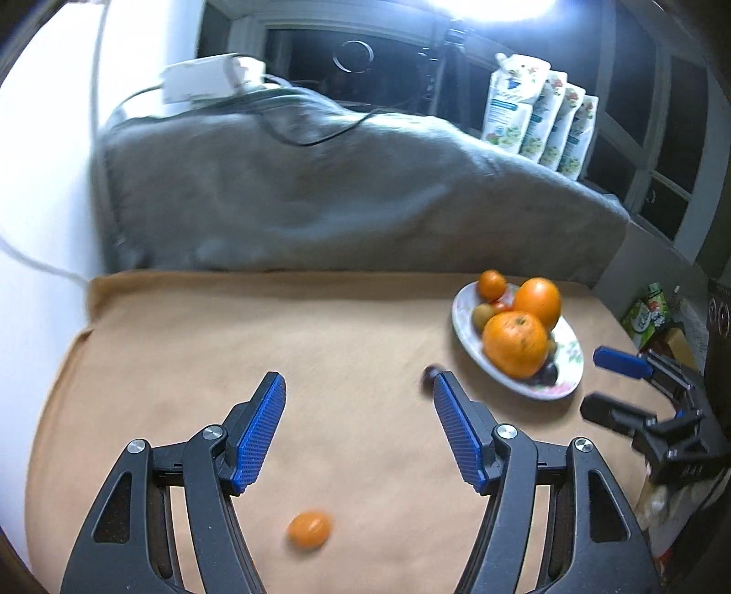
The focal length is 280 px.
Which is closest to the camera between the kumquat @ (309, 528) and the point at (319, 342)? the kumquat @ (309, 528)
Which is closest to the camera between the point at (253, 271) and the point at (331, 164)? the point at (331, 164)
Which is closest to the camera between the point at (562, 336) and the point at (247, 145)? the point at (247, 145)
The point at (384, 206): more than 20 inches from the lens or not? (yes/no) no
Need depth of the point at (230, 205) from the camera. 9.8 inches
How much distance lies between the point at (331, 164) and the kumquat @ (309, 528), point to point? 11.3 inches
